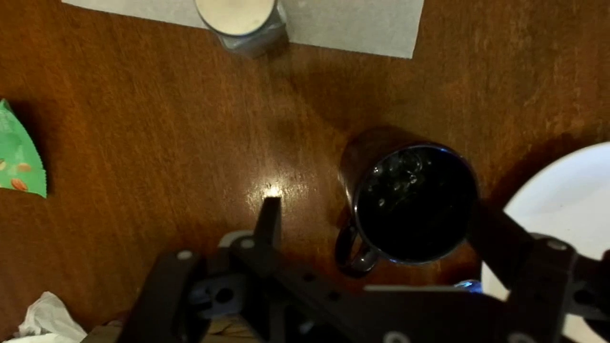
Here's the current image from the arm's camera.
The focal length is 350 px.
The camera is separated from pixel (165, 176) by 313 mm.
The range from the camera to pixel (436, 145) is 214 mm.
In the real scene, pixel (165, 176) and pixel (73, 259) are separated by 123 mm, point to point.
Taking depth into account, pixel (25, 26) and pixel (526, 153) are 437 mm apart.
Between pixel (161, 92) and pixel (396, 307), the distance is 275 mm.
